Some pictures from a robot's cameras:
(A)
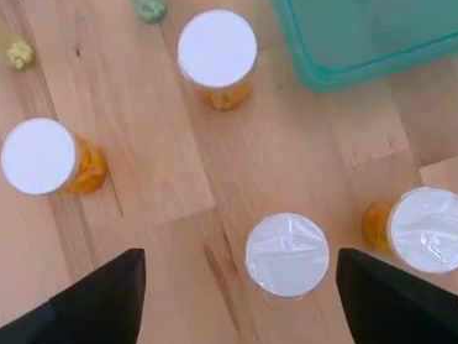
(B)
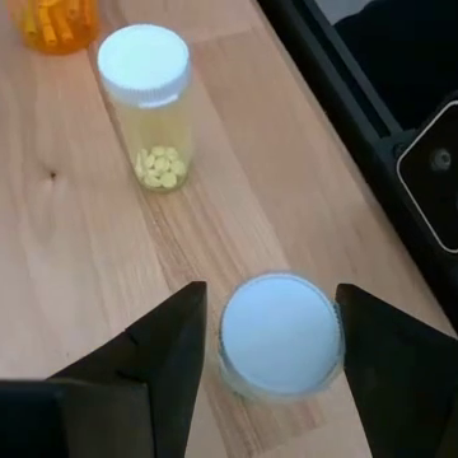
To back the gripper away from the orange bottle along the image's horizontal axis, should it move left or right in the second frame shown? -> right
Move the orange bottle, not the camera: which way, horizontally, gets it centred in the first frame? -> left
